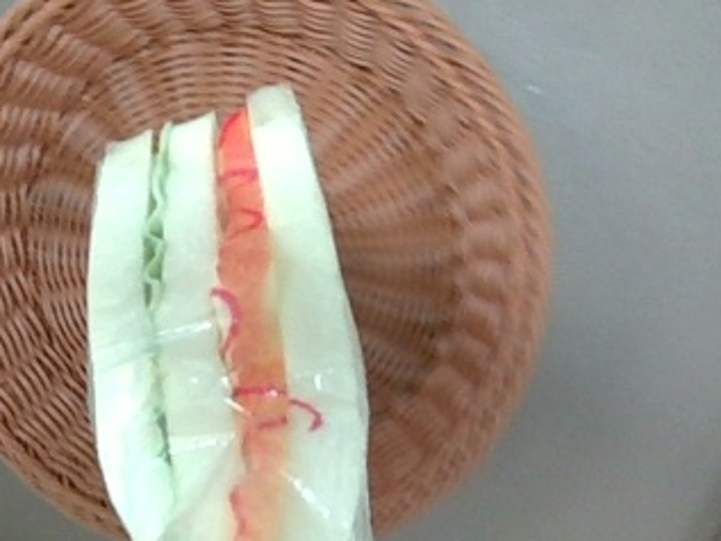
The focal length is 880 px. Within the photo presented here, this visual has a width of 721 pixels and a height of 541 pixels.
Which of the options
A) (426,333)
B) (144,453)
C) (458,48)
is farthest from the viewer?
(426,333)

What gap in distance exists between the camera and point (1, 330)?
0.433 meters

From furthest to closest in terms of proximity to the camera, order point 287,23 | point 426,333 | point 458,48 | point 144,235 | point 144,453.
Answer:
1. point 426,333
2. point 287,23
3. point 458,48
4. point 144,235
5. point 144,453

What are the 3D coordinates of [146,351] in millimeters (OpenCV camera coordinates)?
(-39, 15, 160)

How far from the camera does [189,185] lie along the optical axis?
18.3cm

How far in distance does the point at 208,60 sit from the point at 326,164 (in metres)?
0.075

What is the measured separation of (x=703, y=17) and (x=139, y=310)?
0.349m

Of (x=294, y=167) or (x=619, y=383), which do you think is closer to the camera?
(x=294, y=167)

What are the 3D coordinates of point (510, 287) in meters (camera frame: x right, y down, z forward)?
(0.066, 0.008, 0.397)

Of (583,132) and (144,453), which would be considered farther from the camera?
(583,132)

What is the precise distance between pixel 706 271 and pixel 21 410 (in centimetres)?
34.7

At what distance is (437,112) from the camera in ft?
1.334

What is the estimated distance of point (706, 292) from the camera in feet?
1.463

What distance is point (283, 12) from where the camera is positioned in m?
0.406

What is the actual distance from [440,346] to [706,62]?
0.181 m

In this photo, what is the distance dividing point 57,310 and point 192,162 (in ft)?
0.954

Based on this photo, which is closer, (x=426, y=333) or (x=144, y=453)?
(x=144, y=453)

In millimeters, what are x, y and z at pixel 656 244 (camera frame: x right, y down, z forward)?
(144, -12, 443)

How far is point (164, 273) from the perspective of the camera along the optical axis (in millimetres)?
170

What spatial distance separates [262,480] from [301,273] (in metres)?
0.043

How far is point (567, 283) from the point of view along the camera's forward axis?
0.448 m

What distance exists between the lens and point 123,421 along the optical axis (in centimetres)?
15.4

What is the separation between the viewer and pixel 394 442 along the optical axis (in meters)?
0.433
